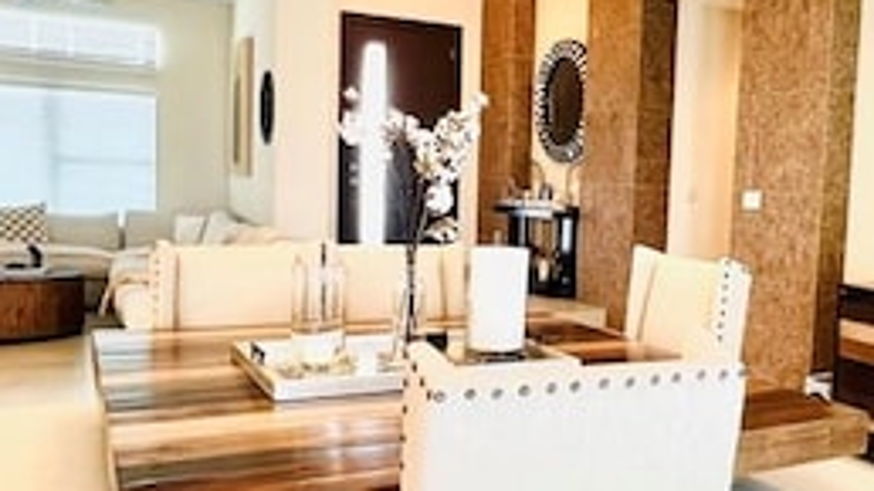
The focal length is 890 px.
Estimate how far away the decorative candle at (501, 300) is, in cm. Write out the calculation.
Edge pixels: (498, 245), (495, 356)
Real span ≈ 26.4 cm
Apparent span = √((498 - 495)² + (356 - 245)²) = 111 px
Depth = focal length · real span / apparent span = 890 · 26.4 / 111 = 211.7 cm
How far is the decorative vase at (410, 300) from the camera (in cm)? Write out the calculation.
Edge pixels: (410, 242), (406, 358)
Real span ≈ 30.9 cm
Apparent span = √((410 - 406)² + (358 - 242)²) = 116 px
Depth = focal length · real span / apparent span = 890 · 30.9 / 116 = 237.1 cm
